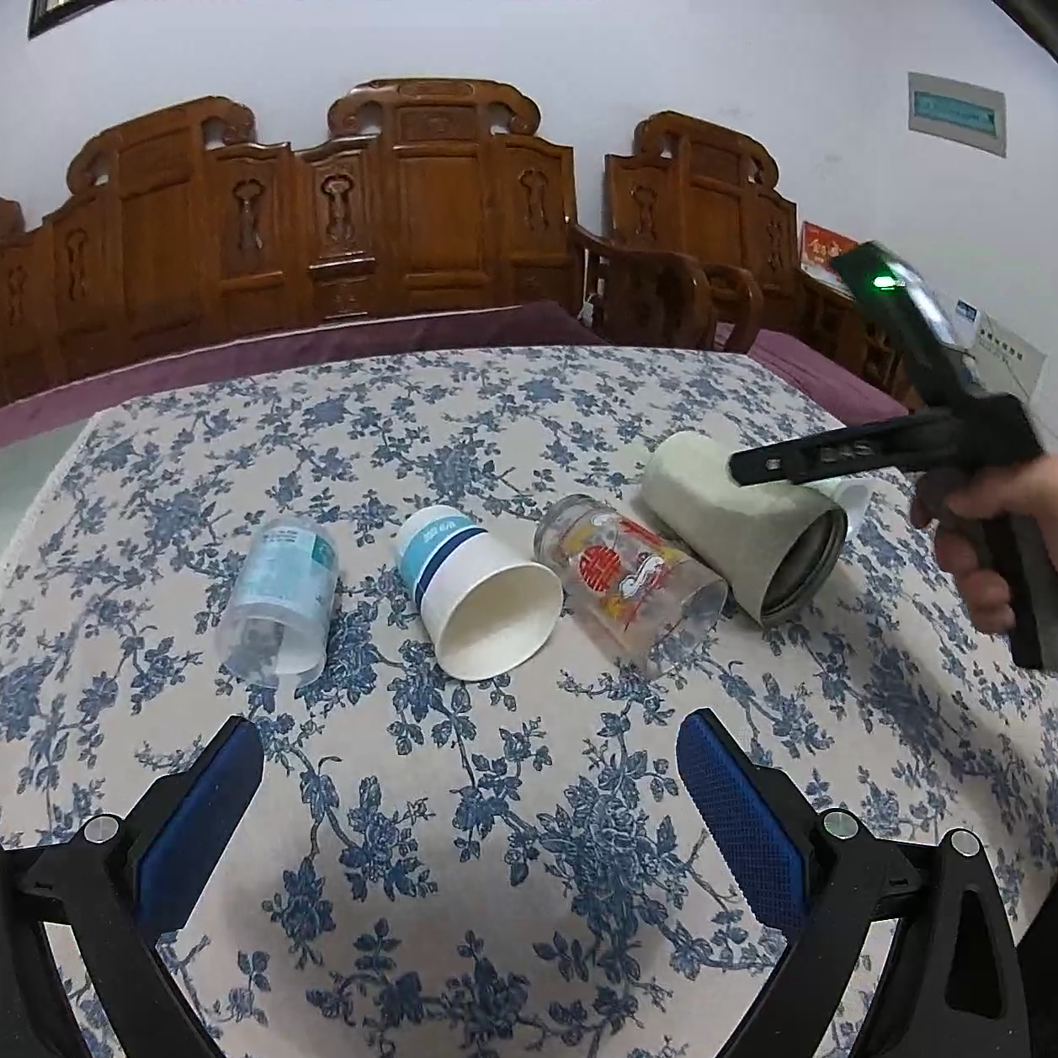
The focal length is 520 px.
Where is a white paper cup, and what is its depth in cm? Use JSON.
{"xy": [488, 605], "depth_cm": 25.4}
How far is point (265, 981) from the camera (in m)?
0.151
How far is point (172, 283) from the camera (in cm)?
96.6
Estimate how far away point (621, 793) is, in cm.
22.4
